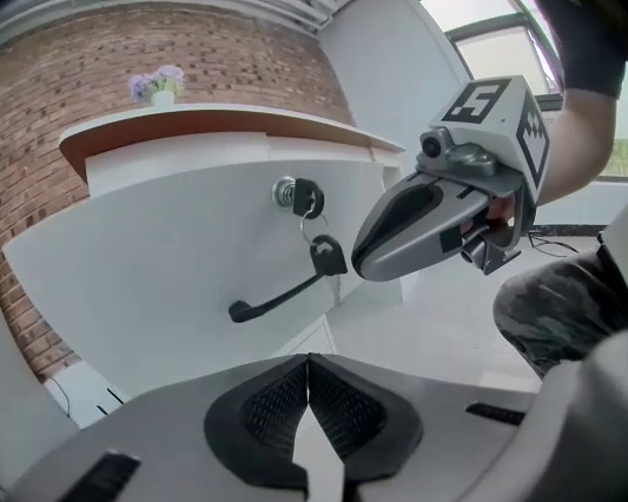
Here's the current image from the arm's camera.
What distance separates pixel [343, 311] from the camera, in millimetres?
919 mm
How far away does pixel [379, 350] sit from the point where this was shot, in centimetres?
58.5 cm
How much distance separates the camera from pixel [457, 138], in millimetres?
112 mm
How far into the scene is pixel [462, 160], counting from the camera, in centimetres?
10.7 cm
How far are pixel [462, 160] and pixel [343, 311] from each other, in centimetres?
90.4 cm
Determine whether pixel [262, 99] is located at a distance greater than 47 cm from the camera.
Yep
